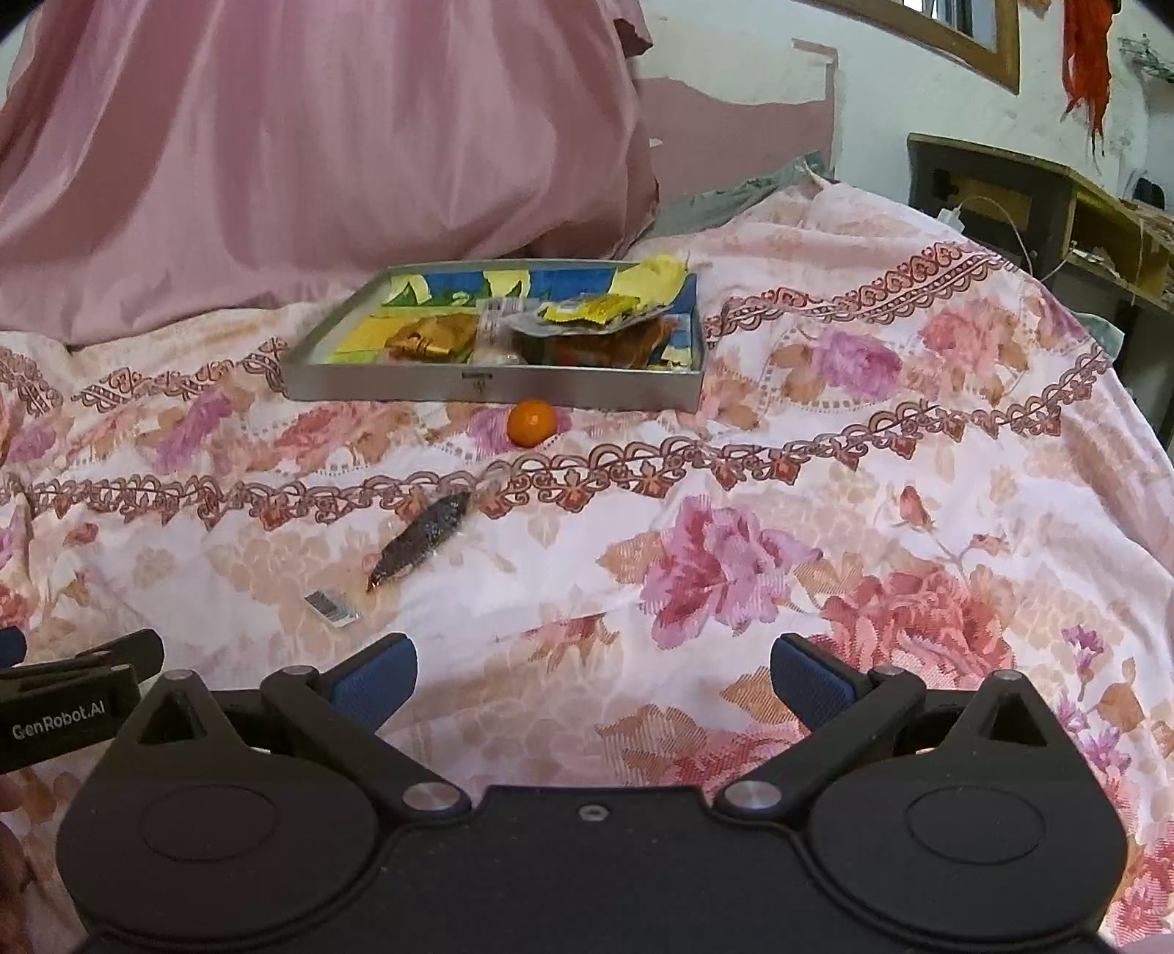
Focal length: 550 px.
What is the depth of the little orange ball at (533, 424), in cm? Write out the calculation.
Real span: about 3.7 cm
Endpoints: (506, 424), (561, 424)
Span in pixels = 561 - 506 = 55 px
Distance = focal length * real span / span in pixels = 550 * 3.7 / 55 = 37.0 cm
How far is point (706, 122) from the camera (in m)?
0.731
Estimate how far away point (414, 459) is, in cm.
35.6
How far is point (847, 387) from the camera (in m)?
0.385
